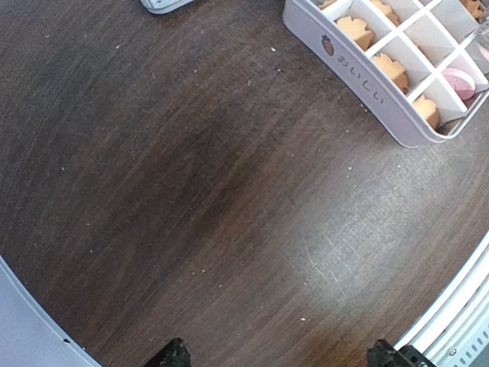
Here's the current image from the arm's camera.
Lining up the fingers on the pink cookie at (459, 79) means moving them 15.8 cm to the right and 11.1 cm up.
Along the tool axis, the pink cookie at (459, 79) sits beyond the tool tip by 16.3 cm.
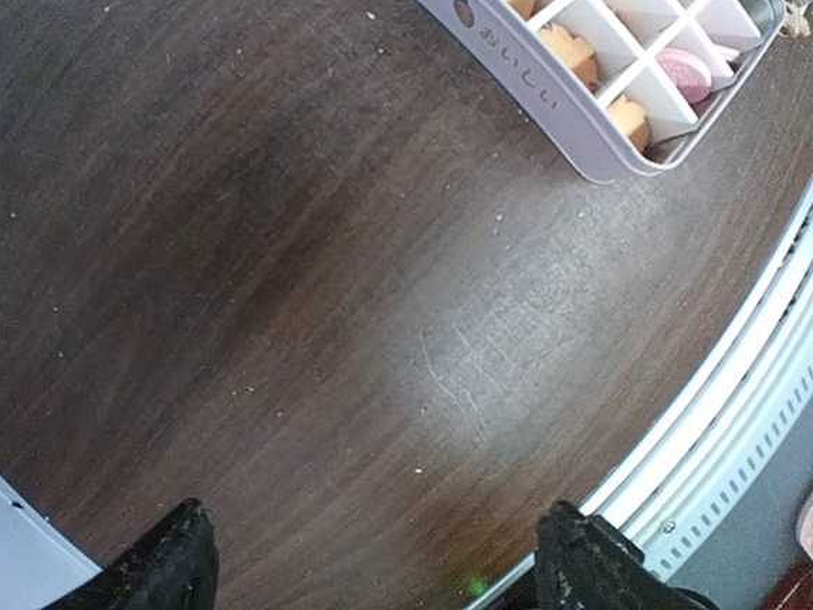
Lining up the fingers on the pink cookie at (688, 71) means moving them 16.2 cm to the right and 10.7 cm up.
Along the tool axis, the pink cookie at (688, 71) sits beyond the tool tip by 16.0 cm.
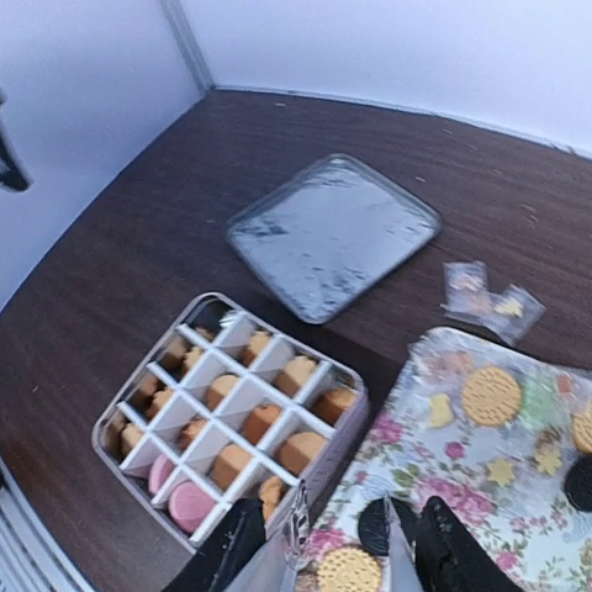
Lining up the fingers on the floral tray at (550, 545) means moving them 16.1 cm to the right and 18.5 cm down.
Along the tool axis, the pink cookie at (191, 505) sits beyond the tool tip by 13.0 cm.
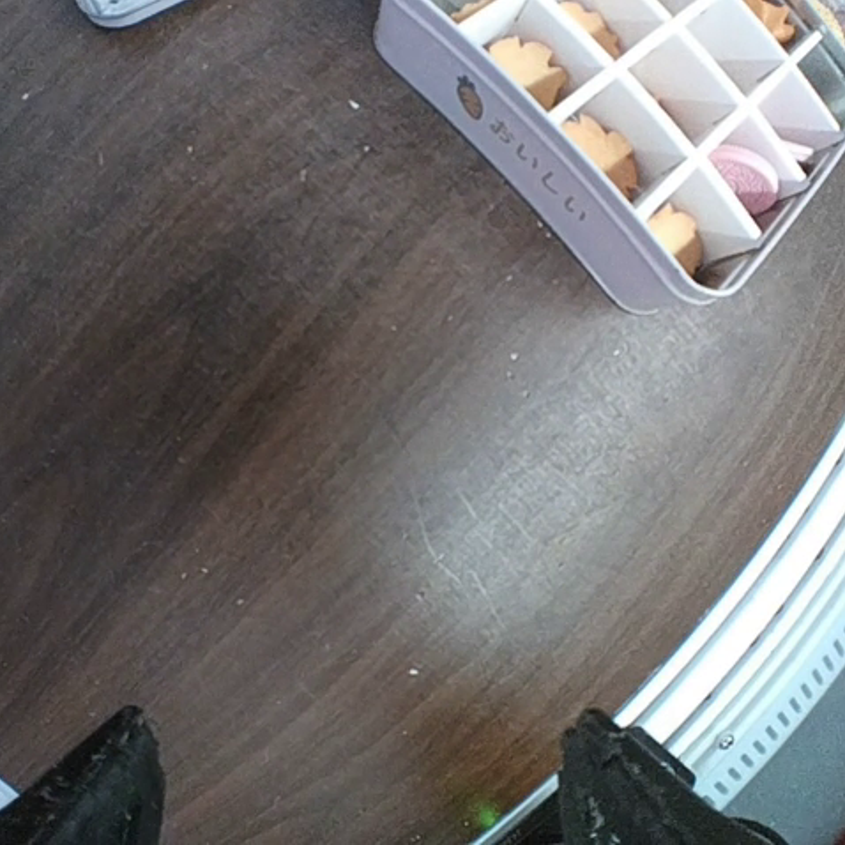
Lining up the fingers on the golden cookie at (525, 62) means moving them 6.4 cm to the right and 14.1 cm up.
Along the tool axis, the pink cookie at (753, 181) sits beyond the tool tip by 16.2 cm.
